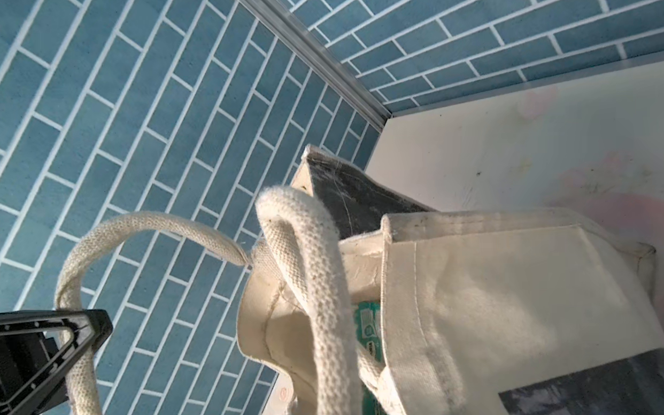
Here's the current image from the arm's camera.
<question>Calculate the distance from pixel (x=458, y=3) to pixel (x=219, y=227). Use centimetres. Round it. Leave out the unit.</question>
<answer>49</answer>
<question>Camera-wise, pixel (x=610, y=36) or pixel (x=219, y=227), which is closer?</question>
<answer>pixel (x=610, y=36)</answer>
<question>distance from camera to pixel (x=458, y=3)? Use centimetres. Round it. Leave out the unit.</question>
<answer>52</answer>
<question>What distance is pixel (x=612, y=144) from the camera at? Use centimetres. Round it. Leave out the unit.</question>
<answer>41</answer>
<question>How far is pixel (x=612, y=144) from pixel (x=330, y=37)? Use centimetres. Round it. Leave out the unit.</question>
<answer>48</answer>
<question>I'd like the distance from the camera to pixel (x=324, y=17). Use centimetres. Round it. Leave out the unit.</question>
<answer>66</answer>
